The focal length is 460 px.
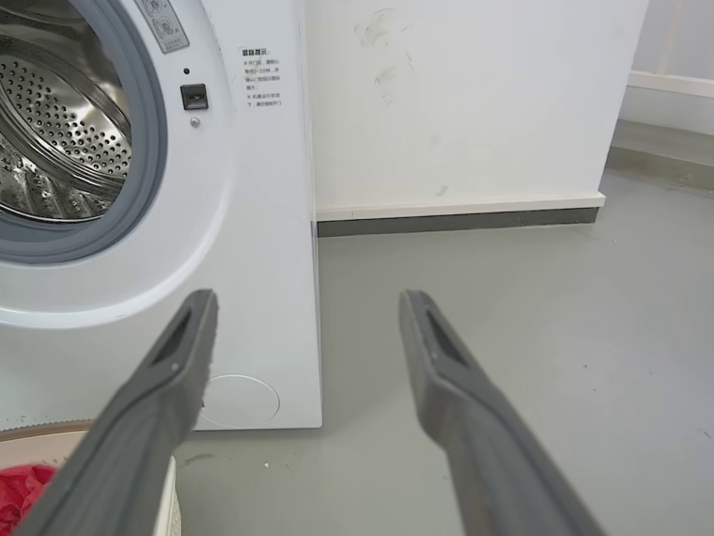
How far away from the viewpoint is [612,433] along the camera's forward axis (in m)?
0.702

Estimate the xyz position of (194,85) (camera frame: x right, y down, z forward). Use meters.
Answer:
(-0.146, -0.164, 0.404)

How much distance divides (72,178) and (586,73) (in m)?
1.042

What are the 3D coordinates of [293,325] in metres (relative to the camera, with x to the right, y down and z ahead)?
(-0.077, 0.069, 0.546)

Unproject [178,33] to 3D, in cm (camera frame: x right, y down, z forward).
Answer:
(-15.1, -19.9, 38.2)

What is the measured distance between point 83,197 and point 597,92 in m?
1.047

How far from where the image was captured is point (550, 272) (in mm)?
1038

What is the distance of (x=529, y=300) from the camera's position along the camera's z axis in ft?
3.152

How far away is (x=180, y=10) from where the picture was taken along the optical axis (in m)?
0.371

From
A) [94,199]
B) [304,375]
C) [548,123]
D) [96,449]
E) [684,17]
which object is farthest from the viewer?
[684,17]

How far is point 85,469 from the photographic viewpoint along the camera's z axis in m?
0.065

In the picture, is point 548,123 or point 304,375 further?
point 548,123

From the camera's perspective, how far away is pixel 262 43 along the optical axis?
1.231 feet

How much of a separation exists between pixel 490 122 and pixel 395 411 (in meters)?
0.663

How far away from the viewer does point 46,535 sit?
0.181ft

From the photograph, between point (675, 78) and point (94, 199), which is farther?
point (675, 78)

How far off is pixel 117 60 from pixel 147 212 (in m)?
0.151

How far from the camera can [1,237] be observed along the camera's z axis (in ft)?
1.569

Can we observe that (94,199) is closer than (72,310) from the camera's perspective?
No

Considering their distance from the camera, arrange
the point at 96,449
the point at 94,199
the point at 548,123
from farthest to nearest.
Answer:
the point at 548,123, the point at 94,199, the point at 96,449

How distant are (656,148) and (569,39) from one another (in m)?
0.663

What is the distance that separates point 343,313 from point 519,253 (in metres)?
0.448

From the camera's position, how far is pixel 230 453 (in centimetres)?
65.4
